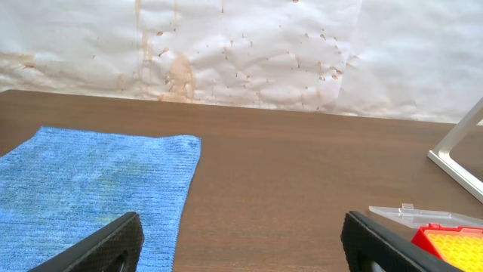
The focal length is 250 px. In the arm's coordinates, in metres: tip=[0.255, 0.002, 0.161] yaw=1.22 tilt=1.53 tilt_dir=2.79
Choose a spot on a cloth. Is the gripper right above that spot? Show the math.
Cloth: pixel (83, 196)
Where the gripper would land: below the image
Offset right in the image ≈ -0.198 m
Offset up in the image ≈ 0.159 m
Image right, in the arm's axes = (cos(yaw), sin(yaw)) = (cos(1.22), sin(1.22)) = (0.344, 0.939)
Image up, in the arm's axes = (-sin(yaw), cos(yaw)) = (-0.939, 0.344)
Move = offset right * image right + offset up * image up = -0.198 * (0.344, 0.939) + 0.159 * (-0.939, 0.344) = (-0.217, -0.131) m
Target = tip + move = (0.255, 0.002) + (-0.217, -0.131) = (0.038, -0.129) m
Distance to move = sqrt((-0.217)^2 + (-0.131)^2) = 0.253 m
Lined up (within 0.02 m)? 0.253 >= 0.02, so no
